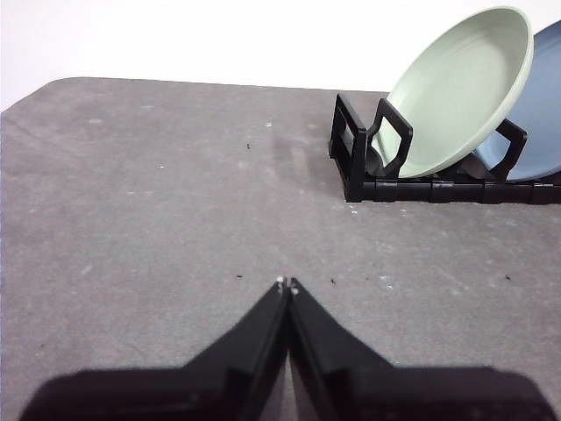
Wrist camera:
If the light blue plate at (x=536, y=111) were nudged toward the picture's centre line, which way would it travel, left or right?
Left.
Which image half, left or right, should the arm drop a lid in so it is on the other side from the part of the rack at (x=466, y=181)?
Left.
If you covered the half of the photo that doesn't show the part of the rack at (x=466, y=181), which half would stay visible, left or right?
Right.
